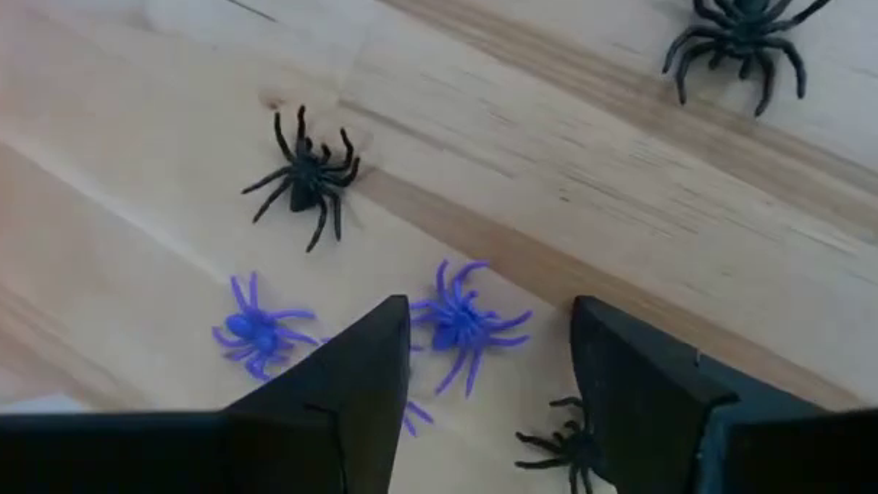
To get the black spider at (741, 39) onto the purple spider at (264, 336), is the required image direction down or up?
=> Down.
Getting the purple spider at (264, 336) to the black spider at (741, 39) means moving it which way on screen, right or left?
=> Right.
